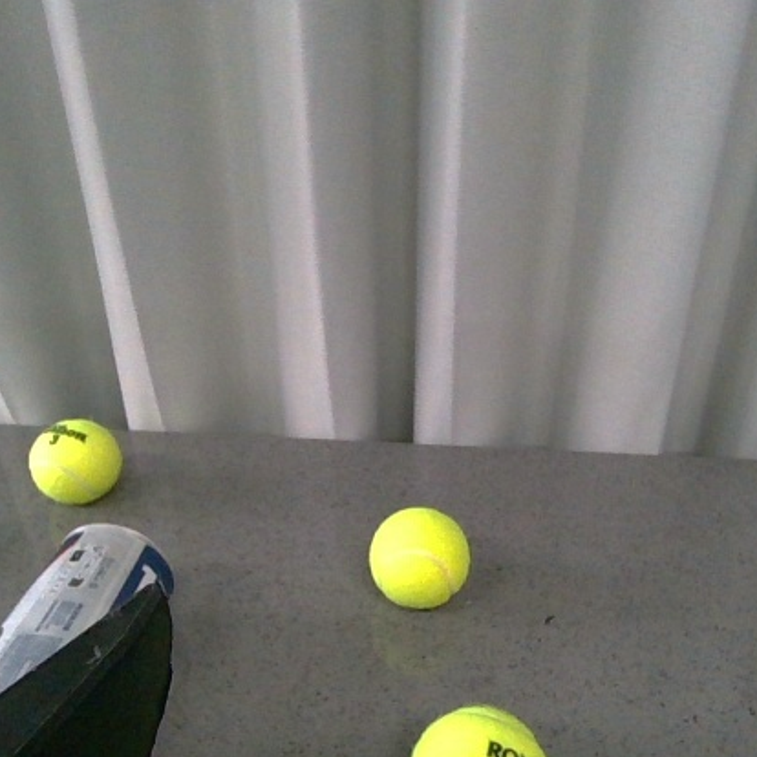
[request] Left of the end effector or right of it, where's the can?
[reply] Left, no doubt.
[request] Would a 100 mm advance of the TCP along its approach vector fall short of the can?
[reply] yes
